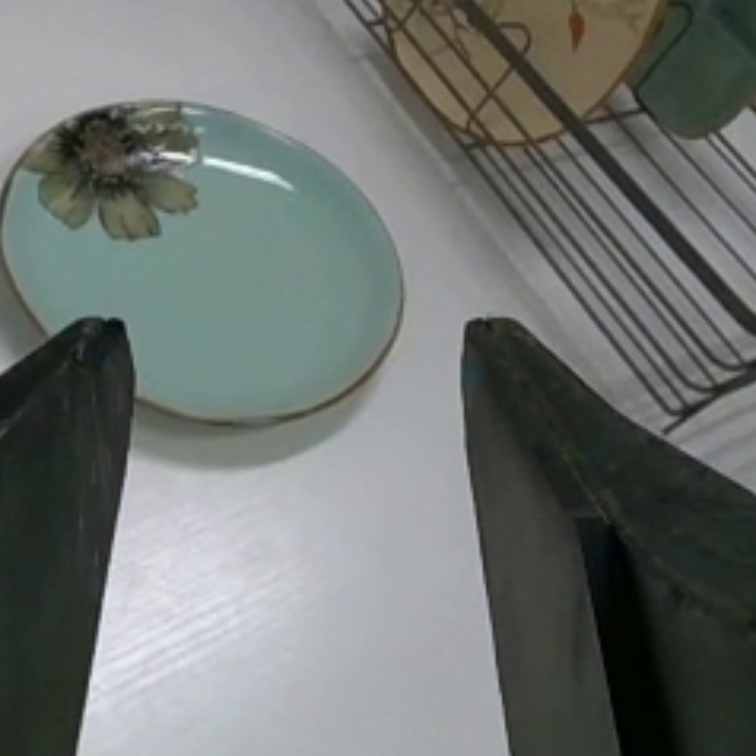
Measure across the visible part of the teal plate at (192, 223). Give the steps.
True size ~ 19.4 cm
Opposite edges: (38, 141), (367, 374)
Size in pixels = sqrt((367 - 38)**2 + (374 - 141)**2) = 403 px
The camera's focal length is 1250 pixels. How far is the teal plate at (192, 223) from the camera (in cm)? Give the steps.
Depth = focal length * true size / size in pixels = 1250 * 19.4 / 403 = 60.2 cm
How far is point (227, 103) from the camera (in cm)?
69.6
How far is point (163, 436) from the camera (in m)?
0.53
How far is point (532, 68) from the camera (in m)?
0.69
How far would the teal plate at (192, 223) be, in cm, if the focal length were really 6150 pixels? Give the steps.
Depth = focal length * true size / size in pixels = 6150 * 19.4 / 403 = 296.1 cm
